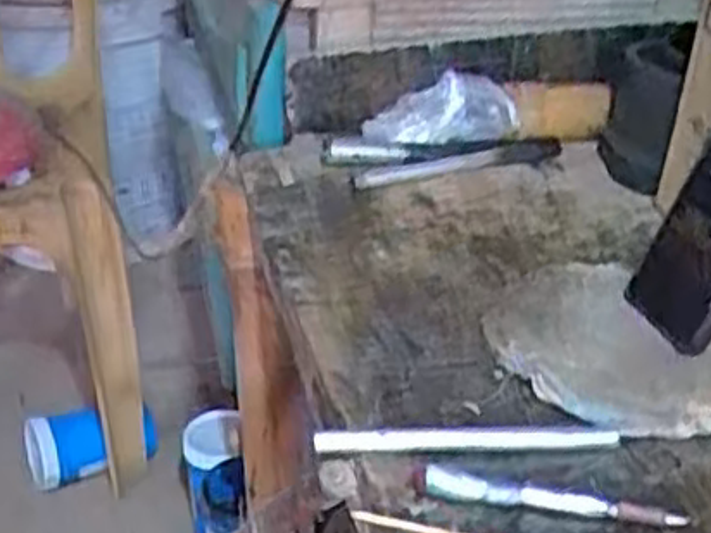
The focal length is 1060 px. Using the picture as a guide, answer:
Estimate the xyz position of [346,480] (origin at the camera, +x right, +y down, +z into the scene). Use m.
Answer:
(-0.005, 0.112, 0.552)

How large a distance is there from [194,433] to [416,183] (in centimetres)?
46.7

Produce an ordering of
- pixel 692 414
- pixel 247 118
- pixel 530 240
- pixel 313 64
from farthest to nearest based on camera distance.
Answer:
pixel 247 118, pixel 313 64, pixel 530 240, pixel 692 414

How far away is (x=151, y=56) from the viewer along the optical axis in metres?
1.514

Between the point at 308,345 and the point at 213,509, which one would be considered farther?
the point at 213,509

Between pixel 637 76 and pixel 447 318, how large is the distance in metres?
0.304

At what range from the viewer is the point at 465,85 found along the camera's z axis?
34.51 inches

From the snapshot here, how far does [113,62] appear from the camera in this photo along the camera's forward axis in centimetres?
146.4

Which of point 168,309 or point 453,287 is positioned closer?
point 453,287

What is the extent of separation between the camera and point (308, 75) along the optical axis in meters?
0.848

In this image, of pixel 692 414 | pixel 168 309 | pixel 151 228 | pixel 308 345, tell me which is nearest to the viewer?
pixel 692 414

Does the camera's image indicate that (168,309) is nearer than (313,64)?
No

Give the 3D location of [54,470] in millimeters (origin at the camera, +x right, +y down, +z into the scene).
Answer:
(-353, 239, 1246)

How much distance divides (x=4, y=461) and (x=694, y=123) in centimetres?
95.9

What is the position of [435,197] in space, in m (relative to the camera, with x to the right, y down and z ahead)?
(0.061, -0.052, 0.798)

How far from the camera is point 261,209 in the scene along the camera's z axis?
2.585 feet

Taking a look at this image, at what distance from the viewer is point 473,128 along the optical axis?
856mm

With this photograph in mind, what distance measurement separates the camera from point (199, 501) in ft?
3.762

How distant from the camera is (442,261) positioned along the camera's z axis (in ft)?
2.383

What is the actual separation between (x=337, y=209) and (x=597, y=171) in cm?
21.6

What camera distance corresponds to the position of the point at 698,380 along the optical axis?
599 millimetres

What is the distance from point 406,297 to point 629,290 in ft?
0.466

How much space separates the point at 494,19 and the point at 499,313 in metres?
0.349
